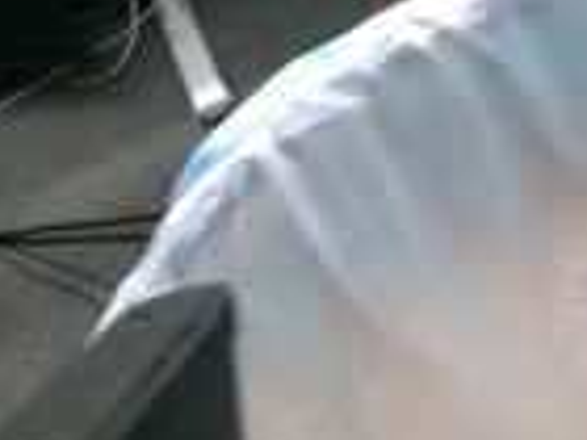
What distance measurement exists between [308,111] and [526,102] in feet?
0.19

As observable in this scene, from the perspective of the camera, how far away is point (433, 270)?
0.23 m

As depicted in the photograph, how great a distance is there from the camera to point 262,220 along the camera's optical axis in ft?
0.66

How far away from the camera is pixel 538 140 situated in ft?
0.75

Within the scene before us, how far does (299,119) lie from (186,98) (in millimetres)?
1731

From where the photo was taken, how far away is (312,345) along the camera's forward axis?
21.7cm

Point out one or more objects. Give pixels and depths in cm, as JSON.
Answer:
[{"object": "liner", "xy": [568, 253], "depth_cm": 25.5}]

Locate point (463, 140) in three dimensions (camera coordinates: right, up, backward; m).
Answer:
(0.042, 0.019, -0.221)

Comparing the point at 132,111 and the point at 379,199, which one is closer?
the point at 379,199

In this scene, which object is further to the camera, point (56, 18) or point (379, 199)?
point (56, 18)

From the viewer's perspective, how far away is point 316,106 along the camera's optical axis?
20.4cm

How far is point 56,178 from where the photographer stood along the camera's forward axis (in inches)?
72.81

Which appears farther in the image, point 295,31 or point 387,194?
point 295,31

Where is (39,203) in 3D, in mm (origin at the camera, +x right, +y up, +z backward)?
(-458, 26, -1815)

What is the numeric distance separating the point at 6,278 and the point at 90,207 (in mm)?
190

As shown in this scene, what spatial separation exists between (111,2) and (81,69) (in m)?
0.24

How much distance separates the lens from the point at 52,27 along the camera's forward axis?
6.237ft

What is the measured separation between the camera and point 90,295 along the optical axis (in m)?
1.60
